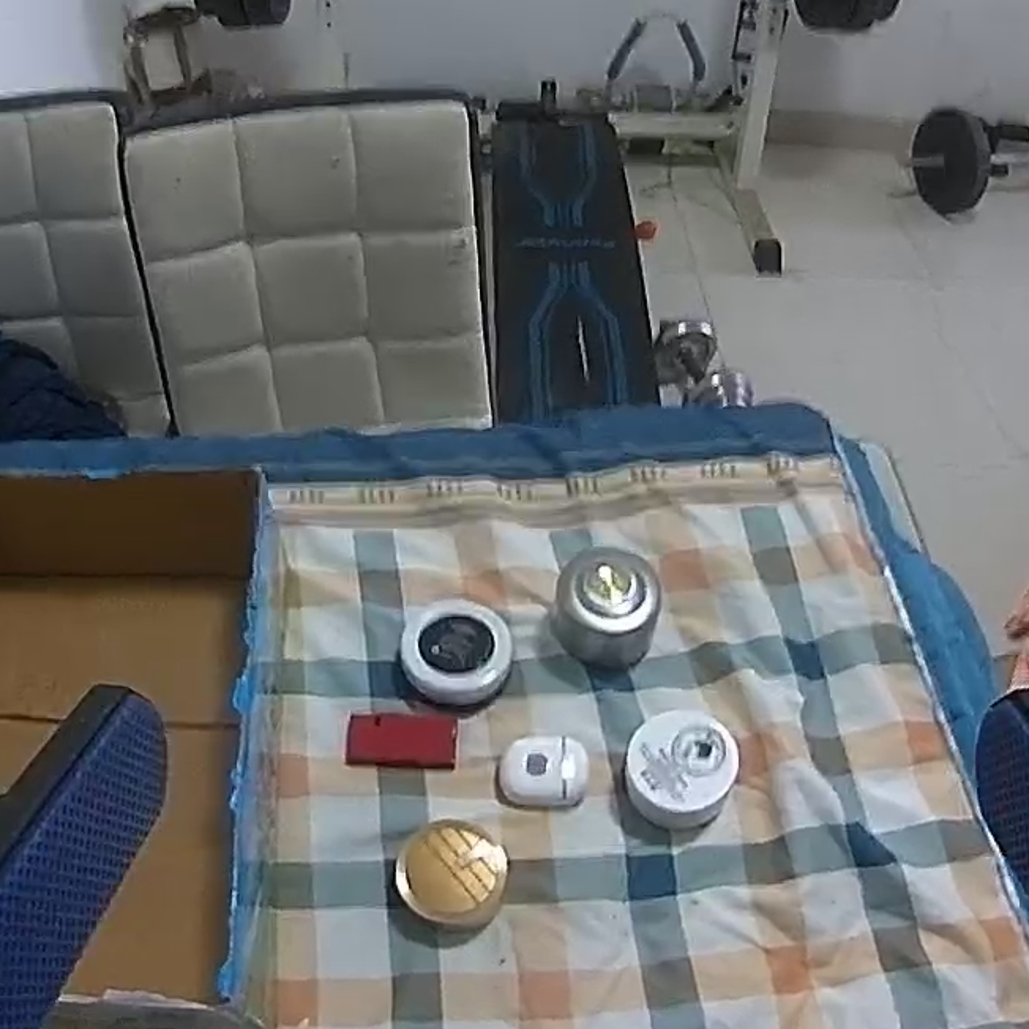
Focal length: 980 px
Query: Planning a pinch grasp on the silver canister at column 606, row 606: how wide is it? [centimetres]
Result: Somewhere near 7.2 centimetres.
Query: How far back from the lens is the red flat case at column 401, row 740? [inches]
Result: About 23.4 inches from the camera.
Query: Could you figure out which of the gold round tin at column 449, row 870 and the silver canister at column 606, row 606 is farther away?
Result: Probably the silver canister.
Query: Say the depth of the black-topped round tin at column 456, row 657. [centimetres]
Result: Approximately 62.3 centimetres.
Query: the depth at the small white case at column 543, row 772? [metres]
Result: It's 0.575 metres away.
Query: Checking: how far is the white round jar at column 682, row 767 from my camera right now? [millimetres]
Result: Looks like 562 millimetres.
